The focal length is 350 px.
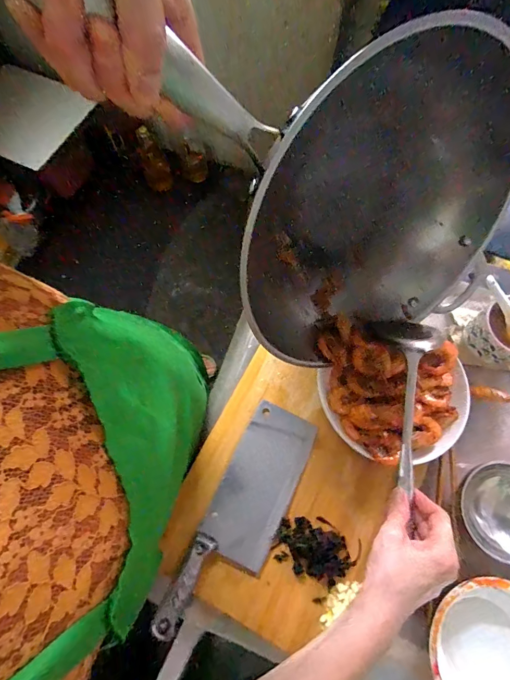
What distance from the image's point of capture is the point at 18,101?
26.7cm

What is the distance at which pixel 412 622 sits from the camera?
433 millimetres

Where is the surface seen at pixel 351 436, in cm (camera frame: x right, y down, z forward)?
(12.8, 12.8, 46.3)

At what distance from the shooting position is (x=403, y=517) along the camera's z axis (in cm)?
35.4

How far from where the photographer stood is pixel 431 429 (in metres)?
0.459

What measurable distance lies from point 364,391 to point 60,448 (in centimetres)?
36.8

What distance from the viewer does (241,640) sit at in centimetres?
43.4

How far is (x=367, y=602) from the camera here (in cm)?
31.2

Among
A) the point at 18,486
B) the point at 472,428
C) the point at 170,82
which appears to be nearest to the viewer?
the point at 18,486

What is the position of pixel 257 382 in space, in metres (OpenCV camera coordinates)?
(0.004, 0.063, 0.510)

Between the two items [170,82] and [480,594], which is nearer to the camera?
[170,82]

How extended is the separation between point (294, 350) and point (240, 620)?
1.110 ft

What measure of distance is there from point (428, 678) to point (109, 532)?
463mm

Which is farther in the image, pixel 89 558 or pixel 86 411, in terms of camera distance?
pixel 86 411

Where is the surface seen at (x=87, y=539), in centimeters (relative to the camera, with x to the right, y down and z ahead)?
(-9.3, 11.2, 19.9)

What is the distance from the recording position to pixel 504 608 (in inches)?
17.30

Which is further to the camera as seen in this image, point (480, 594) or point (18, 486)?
point (480, 594)

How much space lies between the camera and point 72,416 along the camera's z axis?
0.703ft

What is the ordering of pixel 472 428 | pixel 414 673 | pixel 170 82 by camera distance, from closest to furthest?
pixel 170 82, pixel 414 673, pixel 472 428

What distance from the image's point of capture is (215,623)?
44.8cm

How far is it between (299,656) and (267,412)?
253mm

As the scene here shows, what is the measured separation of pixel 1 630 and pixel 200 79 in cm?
30.1
